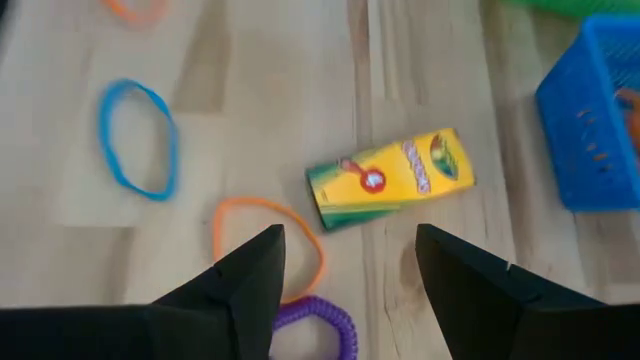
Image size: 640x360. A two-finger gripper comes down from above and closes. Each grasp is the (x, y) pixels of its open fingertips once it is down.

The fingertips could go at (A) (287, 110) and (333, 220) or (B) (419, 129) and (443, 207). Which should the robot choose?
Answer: B

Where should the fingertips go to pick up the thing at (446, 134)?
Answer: [[373, 135], [408, 228]]

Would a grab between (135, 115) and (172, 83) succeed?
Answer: Yes

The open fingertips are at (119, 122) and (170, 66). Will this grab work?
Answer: Yes

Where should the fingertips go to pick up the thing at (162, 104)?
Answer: [[133, 112], [167, 81]]

